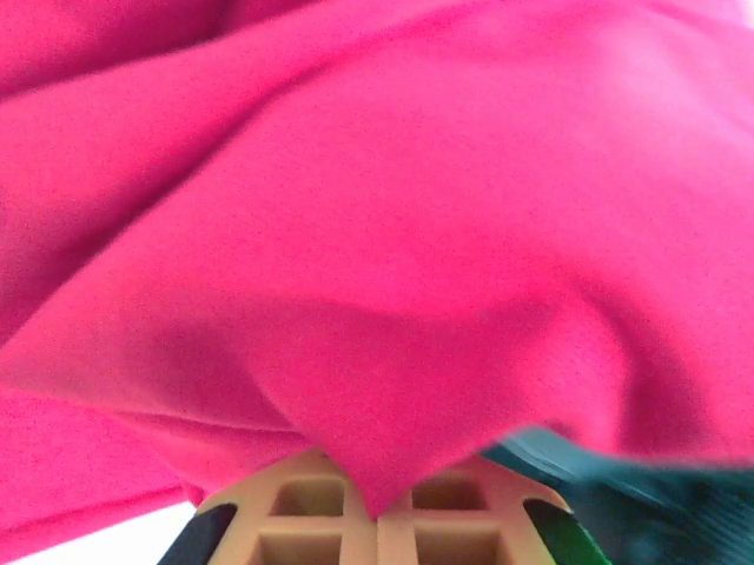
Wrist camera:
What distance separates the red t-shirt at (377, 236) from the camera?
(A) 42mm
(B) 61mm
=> B
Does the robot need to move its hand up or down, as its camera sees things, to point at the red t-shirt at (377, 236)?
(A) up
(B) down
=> A
